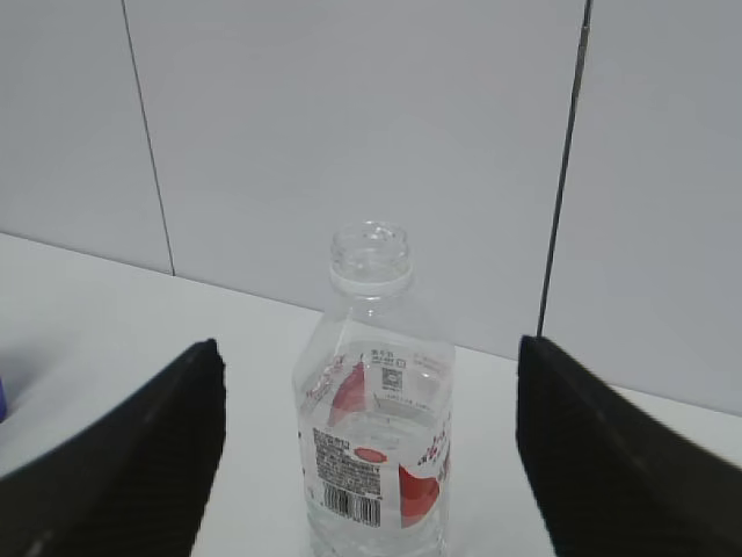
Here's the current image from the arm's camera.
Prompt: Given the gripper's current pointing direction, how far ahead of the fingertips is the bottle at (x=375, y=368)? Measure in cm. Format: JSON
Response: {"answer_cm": 8.5}

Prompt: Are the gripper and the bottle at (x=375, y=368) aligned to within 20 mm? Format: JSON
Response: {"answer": false}

